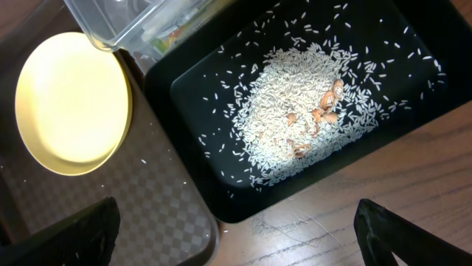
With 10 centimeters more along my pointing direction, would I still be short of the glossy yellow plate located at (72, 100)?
yes
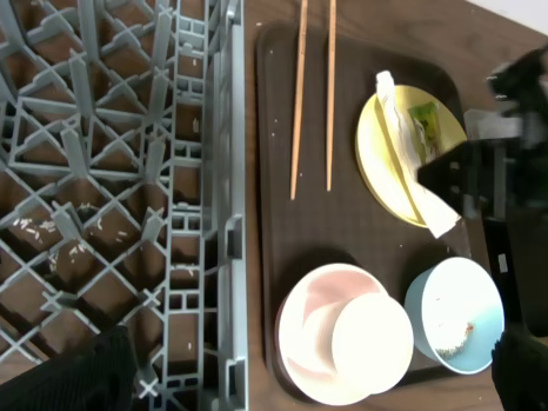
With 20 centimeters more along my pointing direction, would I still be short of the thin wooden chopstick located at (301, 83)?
yes
